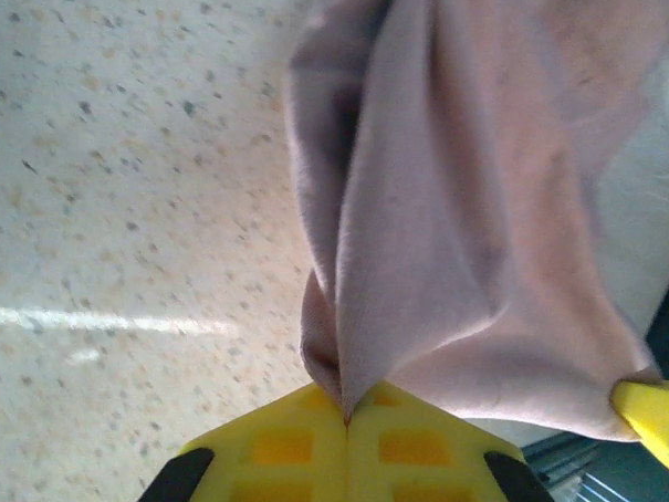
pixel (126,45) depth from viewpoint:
11 centimetres
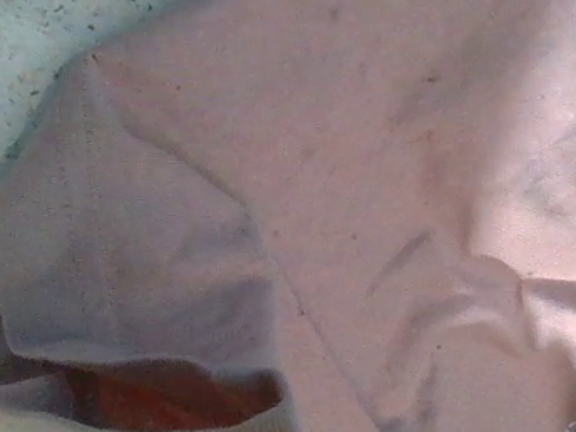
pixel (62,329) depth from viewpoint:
16 centimetres
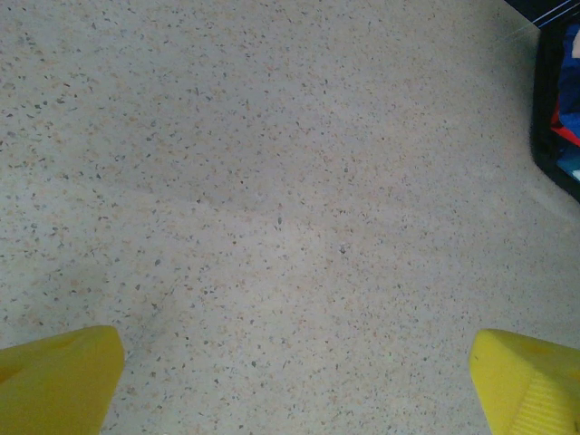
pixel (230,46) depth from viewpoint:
28 centimetres
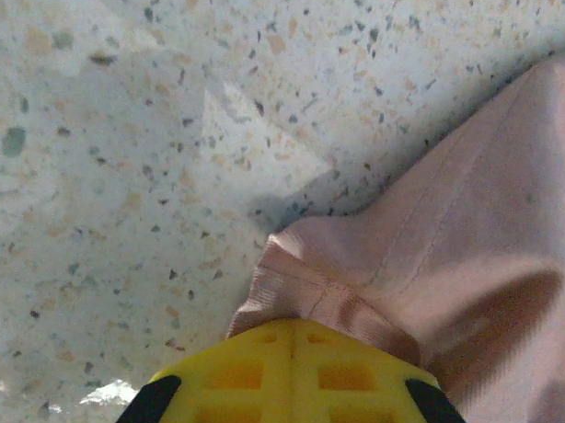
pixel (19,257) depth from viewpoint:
7 centimetres
